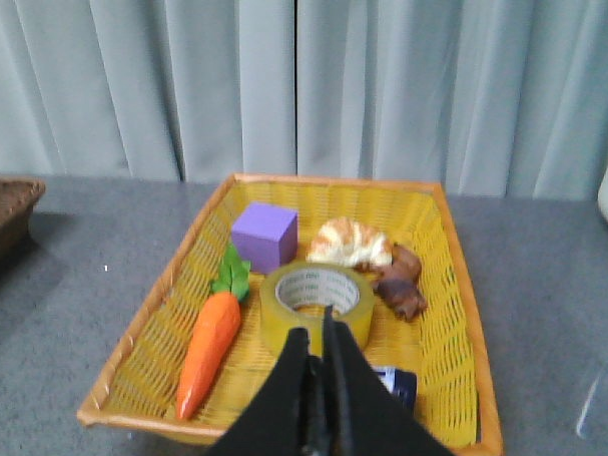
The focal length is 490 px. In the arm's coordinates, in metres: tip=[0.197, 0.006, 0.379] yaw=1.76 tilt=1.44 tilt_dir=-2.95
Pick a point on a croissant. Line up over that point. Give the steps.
Croissant: at (349, 244)
Where the gripper would land: below the picture
Error right in the picture ≈ 0.033 m
Error up in the picture ≈ 0.396 m
Picture right, in the arm's axes = (cos(yaw), sin(yaw)) = (cos(1.76), sin(1.76)) = (-0.188, 0.982)
Picture up, in the arm's axes = (-sin(yaw), cos(yaw)) = (-0.982, -0.188)
Move = error right × picture right + error up × picture up = 0.033 × (-0.188, 0.982) + 0.396 × (-0.982, -0.188) = (-0.395, -0.042) m
Target = tip + move = (0.197, 0.006) + (-0.395, -0.042) = (-0.198, -0.036) m
Distance to move = √((-0.395)² + (-0.042)²) = 0.397 m
Lined up already (within 0.02 m)? 0.397 ≥ 0.02, so no
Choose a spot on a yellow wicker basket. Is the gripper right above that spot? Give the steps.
Yellow wicker basket: at (143, 331)
Where the gripper would land: below the picture
Error right in the picture ≈ -0.153 m
Error up in the picture ≈ 0.246 m
Picture right, in the arm's axes = (cos(yaw), sin(yaw)) = (cos(1.76), sin(1.76)) = (-0.188, 0.982)
Picture up, in the arm's axes = (-sin(yaw), cos(yaw)) = (-0.982, -0.188)
Move = error right × picture right + error up × picture up = -0.153 × (-0.188, 0.982) + 0.246 × (-0.982, -0.188) = (-0.213, -0.196) m
Target = tip + move = (0.197, 0.006) + (-0.213, -0.196) = (-0.016, -0.190) m
Distance to move = √((-0.213)² + (-0.196)²) = 0.289 m
Lined up (within 0.02 m)? 0.289 ≥ 0.02, so no
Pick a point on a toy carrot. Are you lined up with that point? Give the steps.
Toy carrot: at (208, 346)
Where the gripper would land: below the picture
Error right in the picture ≈ -0.101 m
Error up in the picture ≈ 0.253 m
Picture right, in the arm's axes = (cos(yaw), sin(yaw)) = (cos(1.76), sin(1.76)) = (-0.188, 0.982)
Picture up, in the arm's axes = (-sin(yaw), cos(yaw)) = (-0.982, -0.188)
Move = error right × picture right + error up × picture up = -0.101 × (-0.188, 0.982) + 0.253 × (-0.982, -0.188) = (-0.229, -0.147) m
Target = tip + move = (0.197, 0.006) + (-0.229, -0.147) = (-0.032, -0.141) m
Distance to move = √((-0.229)² + (-0.147)²) = 0.272 m
Lined up (within 0.02 m)? 0.272 ≥ 0.02, so no
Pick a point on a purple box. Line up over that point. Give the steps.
Purple box: at (264, 236)
Where the gripper would land: below the picture
Error right in the picture ≈ -0.059 m
Error up in the picture ≈ 0.382 m
Picture right, in the arm's axes = (cos(yaw), sin(yaw)) = (cos(1.76), sin(1.76)) = (-0.188, 0.982)
Picture up, in the arm's axes = (-sin(yaw), cos(yaw)) = (-0.982, -0.188)
Move = error right × picture right + error up × picture up = -0.059 × (-0.188, 0.982) + 0.382 × (-0.982, -0.188) = (-0.364, -0.130) m
Target = tip + move = (0.197, 0.006) + (-0.364, -0.130) = (-0.167, -0.124) m
Distance to move = √((-0.364)² + (-0.130)²) = 0.387 m
Lined up already (within 0.02 m)? 0.387 ≥ 0.02, so no
